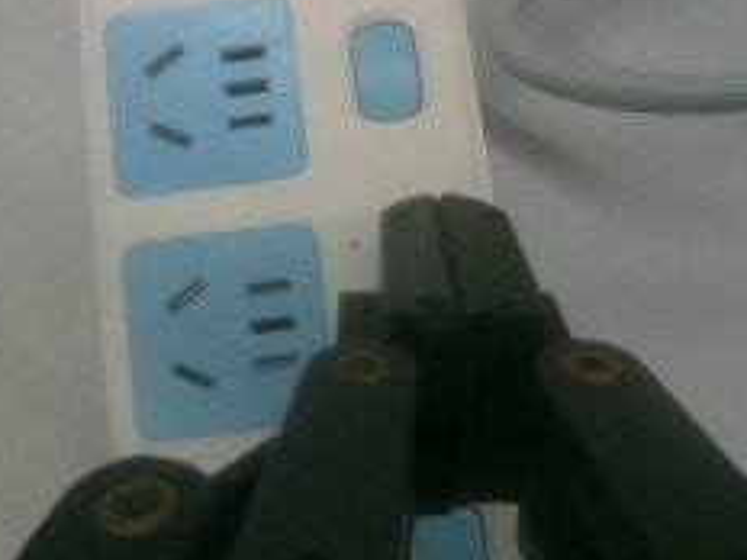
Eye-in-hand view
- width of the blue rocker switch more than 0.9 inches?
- No.
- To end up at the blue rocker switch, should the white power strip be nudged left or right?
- Right.
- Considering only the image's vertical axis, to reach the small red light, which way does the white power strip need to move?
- Down.
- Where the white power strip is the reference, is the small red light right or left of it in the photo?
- Right.
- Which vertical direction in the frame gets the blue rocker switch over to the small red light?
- Down.
